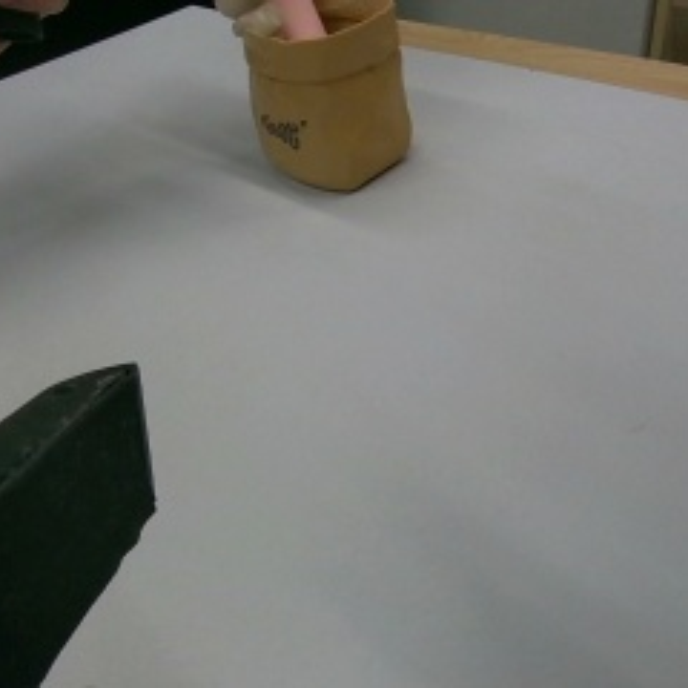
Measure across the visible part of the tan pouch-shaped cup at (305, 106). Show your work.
Real span ~ 7.6 cm
Endpoints: (253, 114), (403, 92)
Apparent span = sqrt((403 - 253)**2 + (114 - 92)**2) = 152 px
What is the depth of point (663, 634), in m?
0.15
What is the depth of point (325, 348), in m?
0.24
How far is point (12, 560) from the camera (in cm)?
6.0
